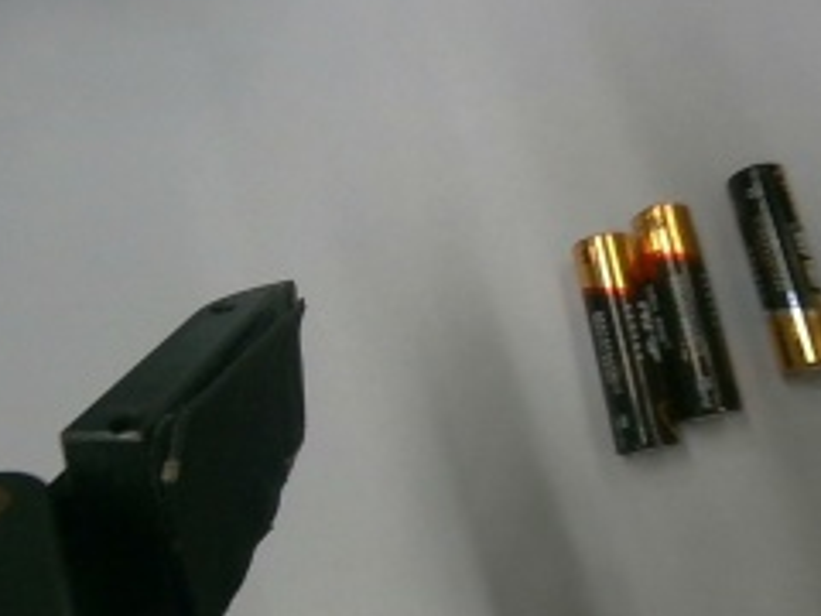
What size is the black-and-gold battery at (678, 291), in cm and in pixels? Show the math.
True span: about 4.9 cm
Opposite edges: (656, 205), (710, 414)
Apparent span = sqrt((710 - 656)^2 + (414 - 205)^2) = 216 px
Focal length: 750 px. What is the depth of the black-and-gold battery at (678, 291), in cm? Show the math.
Depth = focal length * true span / apparent span = 750 * 4.9 / 216 = 17.0 cm
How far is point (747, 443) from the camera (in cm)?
16.8
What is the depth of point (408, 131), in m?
0.192
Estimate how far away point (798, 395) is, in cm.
17.2
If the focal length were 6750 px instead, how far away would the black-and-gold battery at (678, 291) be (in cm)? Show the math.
Depth = focal length * true span / apparent span = 6750 * 4.9 / 216 = 153.1 cm
